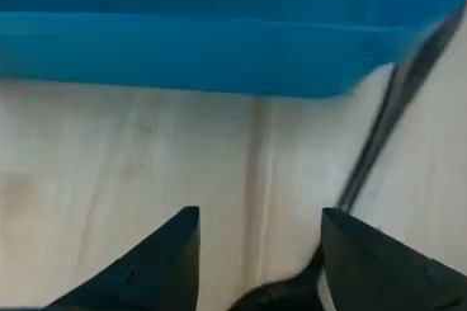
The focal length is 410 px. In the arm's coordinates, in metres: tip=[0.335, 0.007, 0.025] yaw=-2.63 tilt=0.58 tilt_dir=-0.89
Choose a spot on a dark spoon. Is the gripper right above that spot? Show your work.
Dark spoon: pixel (382, 130)
Spot straight below the gripper: (265, 228)
Gap right in the image ~ 0.041 m
Gap up in the image ~ 0.033 m
Image right, in the arm's axes = (cos(yaw), sin(yaw)) = (cos(-2.63), sin(-2.63)) = (-0.872, -0.490)
Image up, in the arm's axes = (-sin(yaw), cos(yaw)) = (0.490, -0.872)
Move = gap right * image right + gap up * image up = 0.041 * (-0.872, -0.490) + 0.033 * (0.490, -0.872) = (-0.020, -0.049) m
Target = tip + move = (0.335, 0.007) + (-0.020, -0.049) = (0.315, -0.042) m
Length of the move = sqrt((-0.020)**2 + (-0.049)**2) = 0.053 m
Lined up (within 0.02 m)? 0.053 >= 0.02, so no
